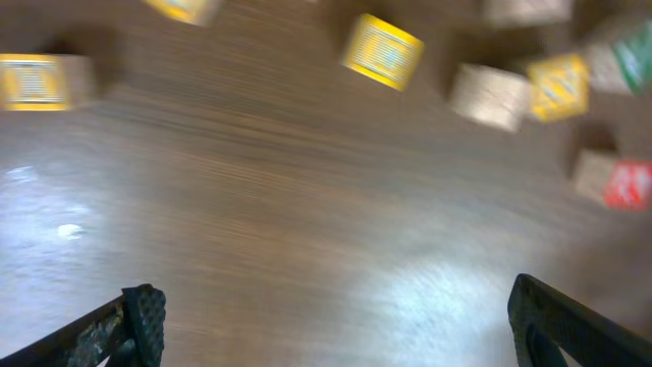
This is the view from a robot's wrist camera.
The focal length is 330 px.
Reading the photo right to left like a line of Arabic text, do you come to the cube @ (46, 81) before or after the photo's centre? after
Is it false or true that the cube @ (46, 81) lies on the side of the block @ (383, 50) opposite the right? true
